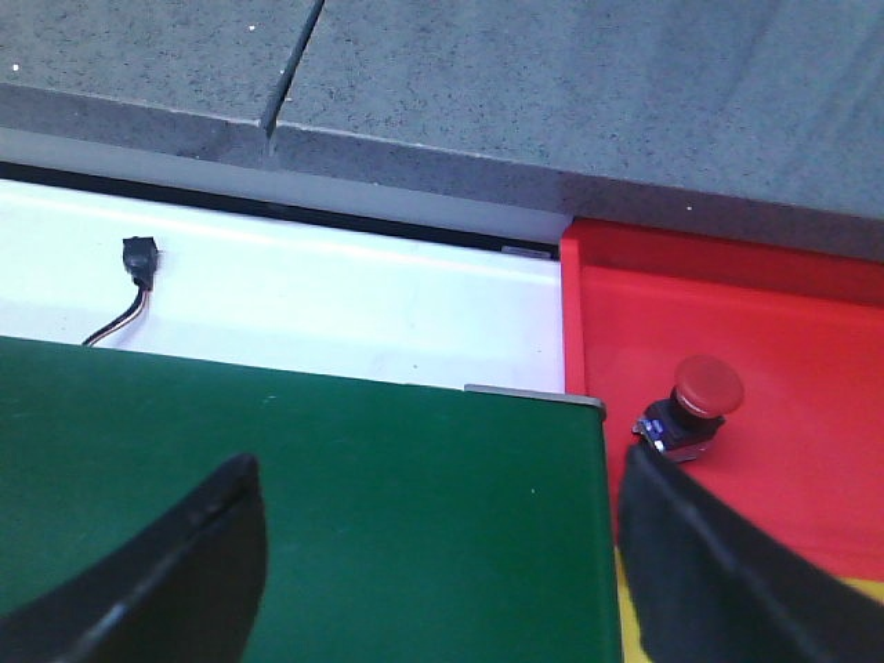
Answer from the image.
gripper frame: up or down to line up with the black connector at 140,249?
down

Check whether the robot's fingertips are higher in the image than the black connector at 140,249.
no

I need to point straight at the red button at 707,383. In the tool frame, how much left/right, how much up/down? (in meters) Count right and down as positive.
(0.144, 0.096)

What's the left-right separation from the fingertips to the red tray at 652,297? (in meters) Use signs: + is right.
0.156

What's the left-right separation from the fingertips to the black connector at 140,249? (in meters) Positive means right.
-0.210

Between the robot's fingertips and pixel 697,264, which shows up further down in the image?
the robot's fingertips

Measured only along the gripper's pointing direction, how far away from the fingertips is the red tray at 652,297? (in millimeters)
390

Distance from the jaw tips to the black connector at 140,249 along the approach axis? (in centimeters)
35.7

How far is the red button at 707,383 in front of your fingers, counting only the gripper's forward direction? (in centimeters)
24.2

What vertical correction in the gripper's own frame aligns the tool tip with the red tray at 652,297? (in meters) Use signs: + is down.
0.097

